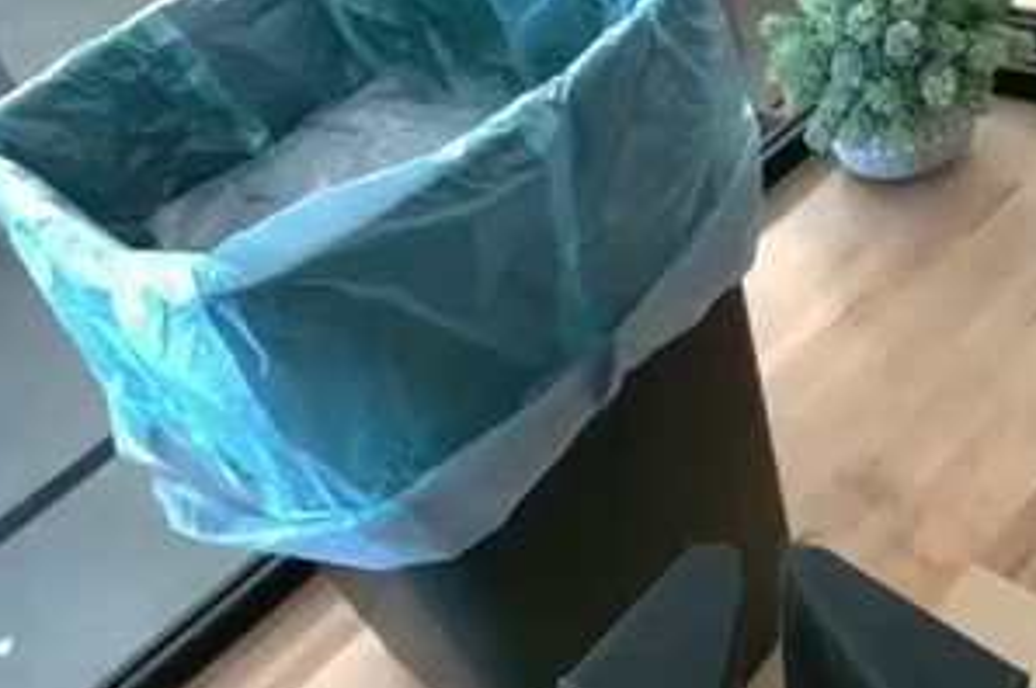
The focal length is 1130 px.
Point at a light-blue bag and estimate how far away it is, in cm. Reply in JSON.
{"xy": [363, 363], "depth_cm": 27.3}
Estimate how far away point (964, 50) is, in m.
0.609
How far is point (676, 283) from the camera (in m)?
0.323
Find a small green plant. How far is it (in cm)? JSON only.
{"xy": [895, 43], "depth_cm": 60.5}
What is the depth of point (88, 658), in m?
1.695
